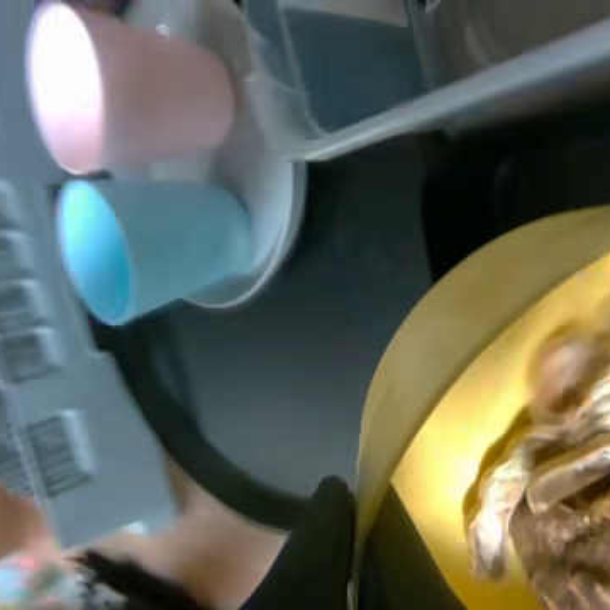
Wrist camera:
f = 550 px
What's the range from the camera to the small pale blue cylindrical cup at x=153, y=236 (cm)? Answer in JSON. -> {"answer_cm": 27.2}
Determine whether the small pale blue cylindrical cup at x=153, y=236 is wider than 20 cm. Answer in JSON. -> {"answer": false}
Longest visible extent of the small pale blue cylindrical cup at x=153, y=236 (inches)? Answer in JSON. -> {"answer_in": 4.1}
